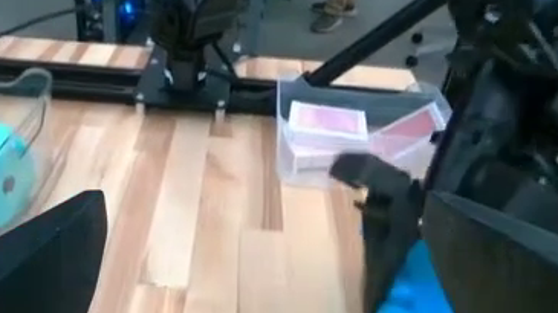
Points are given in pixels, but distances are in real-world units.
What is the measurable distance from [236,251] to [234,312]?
0.224 ft

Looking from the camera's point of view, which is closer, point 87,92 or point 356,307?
point 356,307

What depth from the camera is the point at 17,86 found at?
24.73 inches

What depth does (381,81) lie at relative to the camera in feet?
2.612

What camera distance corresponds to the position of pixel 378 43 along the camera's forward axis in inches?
24.61

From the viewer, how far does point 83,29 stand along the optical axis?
239.4cm

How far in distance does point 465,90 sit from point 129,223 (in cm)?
32.8

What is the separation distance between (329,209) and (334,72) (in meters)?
0.194

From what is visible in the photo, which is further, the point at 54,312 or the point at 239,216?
the point at 239,216

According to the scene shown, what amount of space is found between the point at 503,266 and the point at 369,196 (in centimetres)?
26.2

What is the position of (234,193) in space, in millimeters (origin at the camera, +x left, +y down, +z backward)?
(50, 40, -546)

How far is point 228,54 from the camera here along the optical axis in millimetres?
795

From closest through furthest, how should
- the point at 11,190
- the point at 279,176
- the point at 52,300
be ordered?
the point at 52,300, the point at 11,190, the point at 279,176

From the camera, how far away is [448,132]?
0.358m

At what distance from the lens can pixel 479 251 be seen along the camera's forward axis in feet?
0.303

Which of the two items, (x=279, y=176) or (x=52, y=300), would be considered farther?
(x=279, y=176)

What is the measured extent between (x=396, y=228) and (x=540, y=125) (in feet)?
0.380

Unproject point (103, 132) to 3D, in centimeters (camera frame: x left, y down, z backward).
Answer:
(22.3, -3.1, -60.6)

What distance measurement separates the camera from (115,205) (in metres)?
0.505

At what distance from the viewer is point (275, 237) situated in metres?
0.500

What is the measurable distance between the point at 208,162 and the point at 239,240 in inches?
5.07

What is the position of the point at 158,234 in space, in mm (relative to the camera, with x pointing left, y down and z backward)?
(119, 76, -481)

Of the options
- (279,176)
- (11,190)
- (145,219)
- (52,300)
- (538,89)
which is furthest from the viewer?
(279,176)
